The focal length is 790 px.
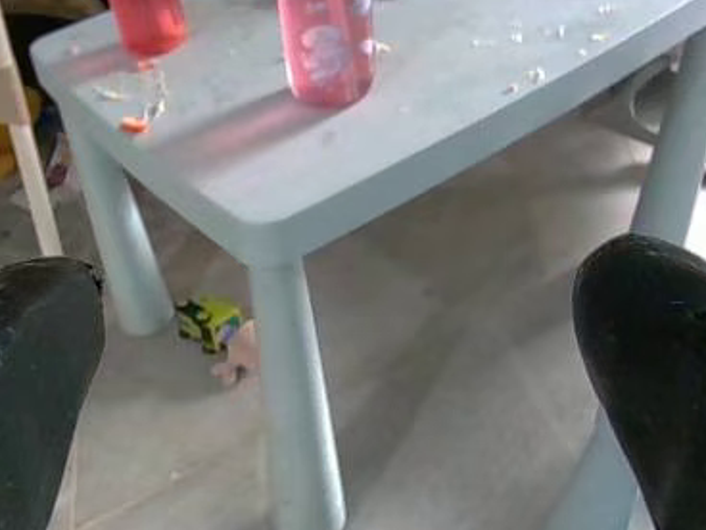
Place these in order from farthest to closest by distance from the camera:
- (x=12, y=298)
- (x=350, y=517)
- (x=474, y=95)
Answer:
(x=350, y=517) > (x=474, y=95) > (x=12, y=298)

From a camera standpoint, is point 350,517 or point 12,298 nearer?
point 12,298

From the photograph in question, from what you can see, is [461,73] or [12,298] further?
[461,73]

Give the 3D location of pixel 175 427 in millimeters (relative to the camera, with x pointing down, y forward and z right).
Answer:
(213, 1022, -234)

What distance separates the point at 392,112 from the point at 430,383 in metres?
0.462

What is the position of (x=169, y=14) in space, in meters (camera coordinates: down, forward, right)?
(-0.266, 0.815, -0.194)

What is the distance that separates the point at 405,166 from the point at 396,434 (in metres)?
0.458

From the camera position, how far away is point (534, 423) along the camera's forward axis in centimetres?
98.7

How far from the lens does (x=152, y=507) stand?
0.937m

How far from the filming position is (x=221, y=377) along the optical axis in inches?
42.45

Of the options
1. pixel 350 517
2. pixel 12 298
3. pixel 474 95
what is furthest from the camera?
pixel 350 517

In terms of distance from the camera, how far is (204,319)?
3.602 ft

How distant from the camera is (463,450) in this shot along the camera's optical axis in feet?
3.170

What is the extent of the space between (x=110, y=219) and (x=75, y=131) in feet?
0.438

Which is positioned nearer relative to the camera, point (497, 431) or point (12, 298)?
point (12, 298)

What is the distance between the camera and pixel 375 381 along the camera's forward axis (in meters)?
1.054

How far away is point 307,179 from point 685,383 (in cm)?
55.8

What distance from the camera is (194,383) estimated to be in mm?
1076

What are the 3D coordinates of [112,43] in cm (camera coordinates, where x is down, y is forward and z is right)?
(-25.0, 86.1, -27.1)

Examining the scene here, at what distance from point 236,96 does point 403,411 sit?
18.72 inches

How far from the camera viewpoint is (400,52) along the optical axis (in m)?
0.776

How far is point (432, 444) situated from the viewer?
97.3cm

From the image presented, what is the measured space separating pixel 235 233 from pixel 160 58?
30.9cm
